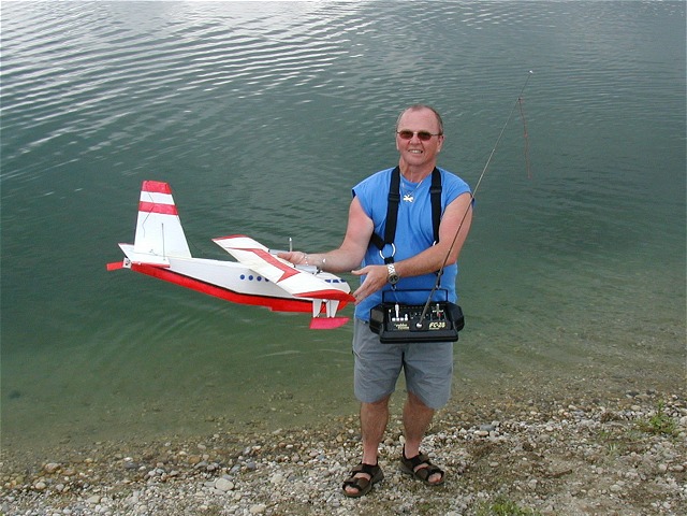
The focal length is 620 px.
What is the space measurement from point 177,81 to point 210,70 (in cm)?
143

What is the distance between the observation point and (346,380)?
777 cm

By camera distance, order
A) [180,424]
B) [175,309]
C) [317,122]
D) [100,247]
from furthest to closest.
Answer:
[317,122] > [100,247] > [175,309] > [180,424]

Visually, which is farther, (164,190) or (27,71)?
(27,71)

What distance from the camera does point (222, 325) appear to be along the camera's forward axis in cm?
909

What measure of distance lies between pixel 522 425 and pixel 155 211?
493cm

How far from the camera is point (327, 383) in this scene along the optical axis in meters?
7.69

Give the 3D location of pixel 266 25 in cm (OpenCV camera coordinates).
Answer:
(-338, -1023, 2739)

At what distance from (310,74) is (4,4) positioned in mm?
19448

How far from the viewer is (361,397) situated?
480 centimetres

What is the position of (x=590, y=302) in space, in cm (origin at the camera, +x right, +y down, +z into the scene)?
(376, 68, 945)

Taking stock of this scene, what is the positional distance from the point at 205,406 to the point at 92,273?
4451 mm

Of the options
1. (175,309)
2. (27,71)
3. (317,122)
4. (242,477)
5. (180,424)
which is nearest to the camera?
(242,477)

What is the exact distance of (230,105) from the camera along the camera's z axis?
58.7 feet

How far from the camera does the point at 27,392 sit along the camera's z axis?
309 inches

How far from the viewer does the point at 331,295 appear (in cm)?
536

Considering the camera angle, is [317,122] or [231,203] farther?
[317,122]

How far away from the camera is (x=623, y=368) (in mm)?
7781

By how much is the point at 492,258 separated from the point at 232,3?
26.2 metres

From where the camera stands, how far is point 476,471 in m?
5.56

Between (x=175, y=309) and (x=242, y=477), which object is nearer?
(x=242, y=477)

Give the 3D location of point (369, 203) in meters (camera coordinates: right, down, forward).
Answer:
(0.19, -0.38, 4.38)

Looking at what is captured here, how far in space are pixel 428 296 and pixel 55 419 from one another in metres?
5.15
